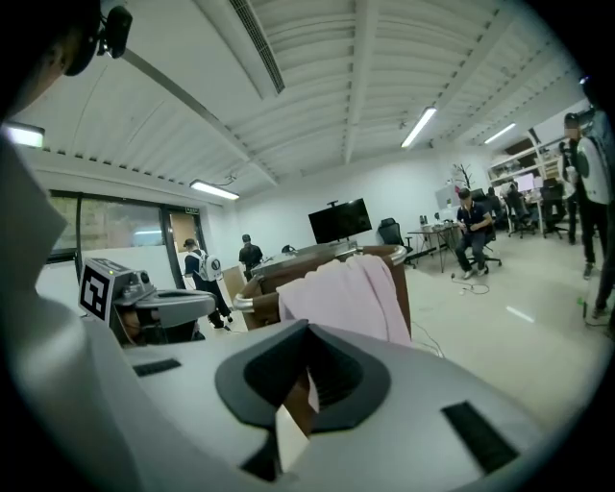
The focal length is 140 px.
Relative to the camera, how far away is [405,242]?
124.93 inches

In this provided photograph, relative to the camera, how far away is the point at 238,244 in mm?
3754

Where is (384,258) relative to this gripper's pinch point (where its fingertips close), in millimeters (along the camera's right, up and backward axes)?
(178, 26, -187)

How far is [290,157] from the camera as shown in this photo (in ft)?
9.26

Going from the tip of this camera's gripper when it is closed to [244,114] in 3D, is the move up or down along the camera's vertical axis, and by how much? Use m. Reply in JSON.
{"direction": "up", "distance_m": 1.783}

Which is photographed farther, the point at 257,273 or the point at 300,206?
the point at 300,206

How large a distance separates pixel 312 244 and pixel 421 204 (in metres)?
3.00

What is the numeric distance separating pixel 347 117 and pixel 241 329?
3.99 metres

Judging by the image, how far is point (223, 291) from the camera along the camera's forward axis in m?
3.14

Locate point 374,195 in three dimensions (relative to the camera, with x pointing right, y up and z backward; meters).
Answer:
(1.672, 1.224, -3.278)

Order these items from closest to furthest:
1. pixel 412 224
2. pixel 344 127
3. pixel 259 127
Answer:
1. pixel 259 127
2. pixel 344 127
3. pixel 412 224

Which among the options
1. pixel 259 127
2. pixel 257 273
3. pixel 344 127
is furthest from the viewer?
pixel 344 127

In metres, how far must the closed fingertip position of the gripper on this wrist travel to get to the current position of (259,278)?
0.45

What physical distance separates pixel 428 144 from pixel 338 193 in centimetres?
308.0

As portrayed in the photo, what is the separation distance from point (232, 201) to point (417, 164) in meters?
5.16

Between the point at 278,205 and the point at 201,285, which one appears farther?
the point at 278,205

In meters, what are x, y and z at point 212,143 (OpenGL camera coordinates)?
(-1.429, 1.564, -1.742)

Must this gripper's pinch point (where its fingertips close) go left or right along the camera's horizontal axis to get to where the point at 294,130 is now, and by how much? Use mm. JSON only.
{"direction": "left", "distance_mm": 182}

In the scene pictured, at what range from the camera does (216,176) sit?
2.61m

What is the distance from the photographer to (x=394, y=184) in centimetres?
316.9

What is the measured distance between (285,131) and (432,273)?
11.714 ft

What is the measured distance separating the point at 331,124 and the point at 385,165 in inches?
76.55

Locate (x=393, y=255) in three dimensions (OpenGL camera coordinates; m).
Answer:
(0.195, -0.022, -0.296)

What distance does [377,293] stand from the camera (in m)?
0.24

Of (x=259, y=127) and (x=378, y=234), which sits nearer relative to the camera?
(x=259, y=127)

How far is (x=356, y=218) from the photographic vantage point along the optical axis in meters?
2.96

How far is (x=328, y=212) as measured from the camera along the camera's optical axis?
303.3 centimetres
